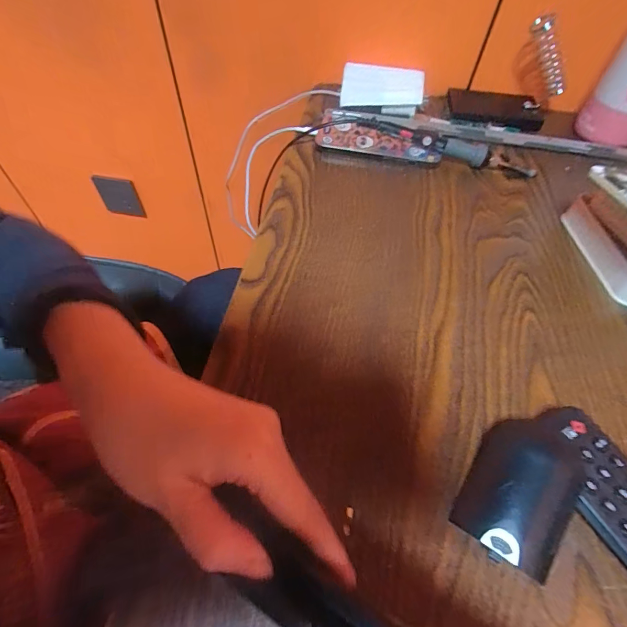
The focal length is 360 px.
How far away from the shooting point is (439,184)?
1.249ft

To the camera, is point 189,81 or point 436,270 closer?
point 436,270

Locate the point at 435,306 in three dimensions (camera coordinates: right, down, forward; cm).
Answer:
(9.8, -0.6, 29.5)

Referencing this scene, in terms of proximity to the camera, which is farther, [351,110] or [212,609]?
[351,110]

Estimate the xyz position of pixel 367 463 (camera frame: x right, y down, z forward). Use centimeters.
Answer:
(3.4, 9.4, 22.9)

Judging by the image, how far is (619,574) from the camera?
0.20 metres

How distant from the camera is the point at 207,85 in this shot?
531 mm

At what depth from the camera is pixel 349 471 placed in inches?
8.88

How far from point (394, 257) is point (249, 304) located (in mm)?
131

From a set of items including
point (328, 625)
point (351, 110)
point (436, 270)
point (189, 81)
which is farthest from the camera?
point (189, 81)

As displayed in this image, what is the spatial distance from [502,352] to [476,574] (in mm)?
147

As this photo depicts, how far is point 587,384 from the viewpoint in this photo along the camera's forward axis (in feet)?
0.86

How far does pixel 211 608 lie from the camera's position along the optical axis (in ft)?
0.60

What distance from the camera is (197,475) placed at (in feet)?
0.47

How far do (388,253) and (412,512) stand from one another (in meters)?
0.20

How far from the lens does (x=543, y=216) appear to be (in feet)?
1.18

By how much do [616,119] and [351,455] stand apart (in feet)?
1.52

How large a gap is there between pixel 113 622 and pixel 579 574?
245 millimetres

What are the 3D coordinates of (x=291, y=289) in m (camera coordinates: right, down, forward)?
(-0.018, -0.020, 0.300)

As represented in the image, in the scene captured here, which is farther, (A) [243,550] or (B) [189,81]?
(B) [189,81]

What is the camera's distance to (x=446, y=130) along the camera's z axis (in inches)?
16.81

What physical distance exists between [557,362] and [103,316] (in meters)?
0.30

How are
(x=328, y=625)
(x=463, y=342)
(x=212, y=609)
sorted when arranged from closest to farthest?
(x=328, y=625) < (x=212, y=609) < (x=463, y=342)
